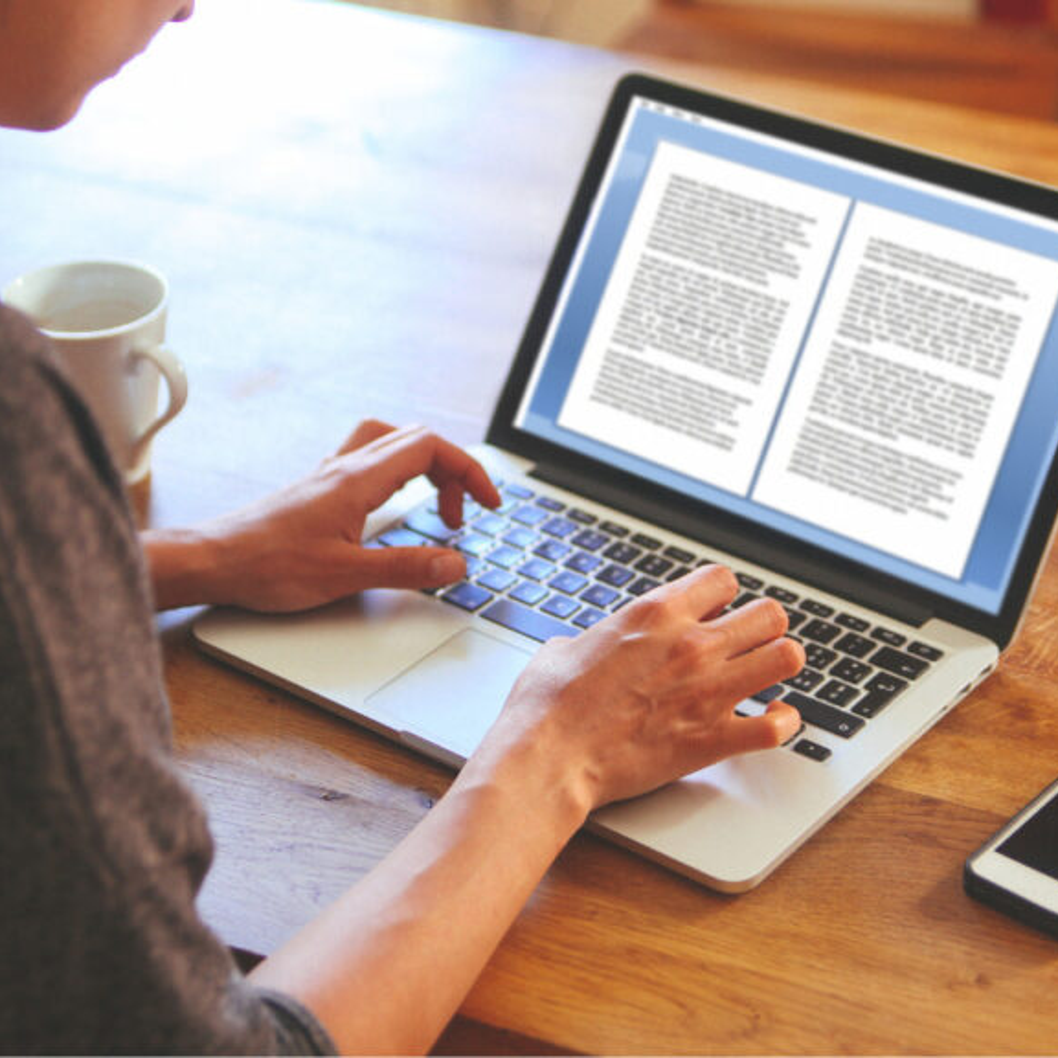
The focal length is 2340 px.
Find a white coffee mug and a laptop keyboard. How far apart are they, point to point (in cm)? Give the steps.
White coffee mug: at (109, 349), depth: about 103.5 cm
Laptop keyboard: at (619, 568), depth: about 102.7 cm
Gap in the image plane: about 24.6 cm
Depth gap = 103.5 - 102.7 = 0.8 cm
Total distance = sqrt(gap in the image plane^2 + depth gap^2) = sqrt(24.6^2 + 0.8^2) = 24.6 cm
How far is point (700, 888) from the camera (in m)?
0.881
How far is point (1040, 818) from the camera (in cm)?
90.6
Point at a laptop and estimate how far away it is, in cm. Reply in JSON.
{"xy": [752, 452], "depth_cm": 104.1}
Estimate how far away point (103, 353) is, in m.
1.034
